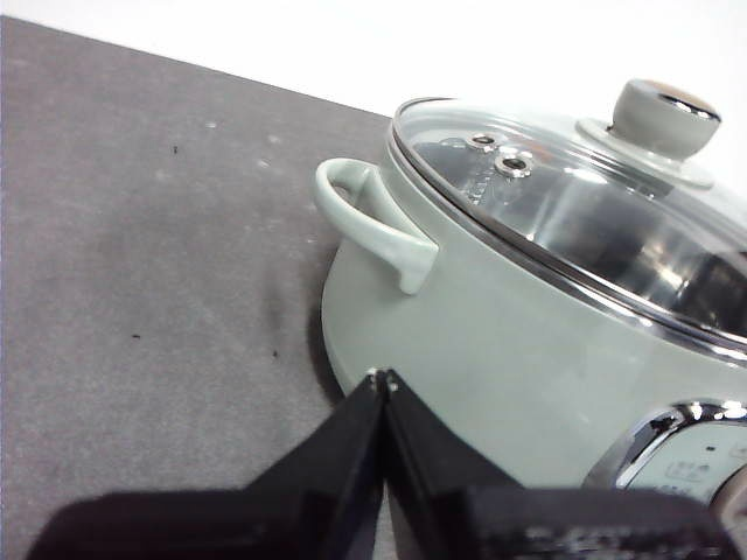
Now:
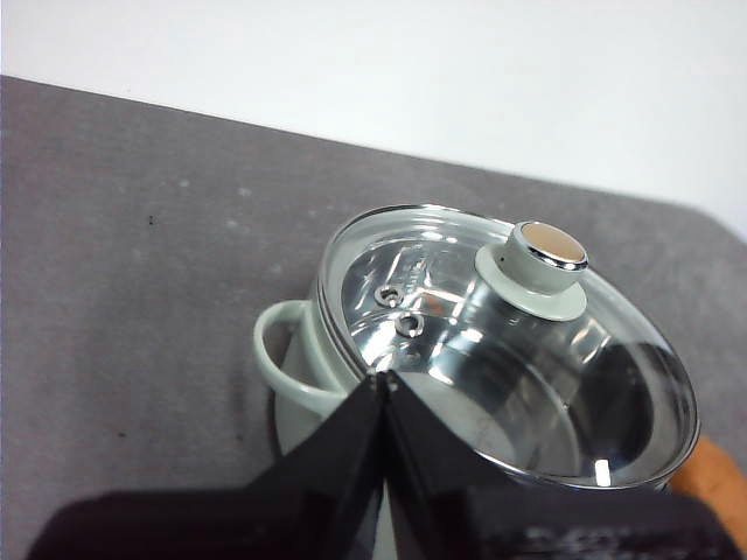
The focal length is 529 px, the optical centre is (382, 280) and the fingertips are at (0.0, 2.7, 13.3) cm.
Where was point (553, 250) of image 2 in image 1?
[685, 98]
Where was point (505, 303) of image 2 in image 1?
[622, 165]
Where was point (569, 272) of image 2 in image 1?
[703, 122]
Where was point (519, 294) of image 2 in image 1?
[639, 154]
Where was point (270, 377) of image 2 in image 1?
[339, 215]
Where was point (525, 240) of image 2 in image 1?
[649, 87]
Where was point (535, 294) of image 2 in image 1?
[657, 156]
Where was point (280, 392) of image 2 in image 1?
[354, 234]
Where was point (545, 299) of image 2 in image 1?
[669, 163]
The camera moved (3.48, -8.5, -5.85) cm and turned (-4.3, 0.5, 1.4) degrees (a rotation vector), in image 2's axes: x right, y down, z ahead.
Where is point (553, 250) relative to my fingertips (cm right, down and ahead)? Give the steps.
Match in image 1: (685, 98)
Lens distortion: small
With the camera's turn undone = (685, 98) rotated by (4.3, -0.5, -1.4) degrees = (683, 46)
Disparity in y = 46 - 250 = -204 px
Pixels from centre = 46 - 280 = -234 px
Depth = (focal length · move down - pixels from centre · move ahead) / disparity = (529 · (-8.5) - (-234) · (-5.85)) / (-204) = (-4496.5 - 1368.9) / (-204) = -5865.4 / (-204) = 28.8 cm
Right of the camera = (x - centre x) · depth / focal length = (553 - 382) · 28.8 / 529 = 9.3 cm
Down from the camera = (y - centre y) · depth / focal length = (250 - 280) · 28.8 / 529 = -1.6 cm
From the fingertips = (right, down, depth) - fingertips = (9.3, -1.6, 28.8) - (0.0, 2.7, 13.3) = (9.3, -4.3, 15.5) cm
Between the fingers? no
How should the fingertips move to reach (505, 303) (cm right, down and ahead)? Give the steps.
Match in image 1: (622, 165)
Lens distortion: small
With the camera's turn undone = (622, 165) rotated by (4.3, -0.5, -1.4) degrees = (618, 117)
Disparity in y = 117 - 303 = -186 px
Pixels from centre = 117 - 280 = -163 px
Depth = (focal length · move down - pixels from centre · move ahead) / disparity = (529 · (-8.5) - (-163) · (-5.85)) / (-186) = (-4496.5 - 953.55) / (-186) = -5450.05 / (-186) = 29.3 cm
Right of the camera = (x - centre x) · depth / focal length = (505 - 382) · 29.3 / 529 = 6.8 cm
Down from the camera = (y - centre y) · depth / focal length = (303 - 280) · 29.3 / 529 = 1.3 cm
From the fingertips = (right, down, depth) - fingertips = (6.8, 1.3, 29.3) - (0.0, 2.7, 13.3) = (6.8, -1.4, 16.0) cm
Between the fingers? no
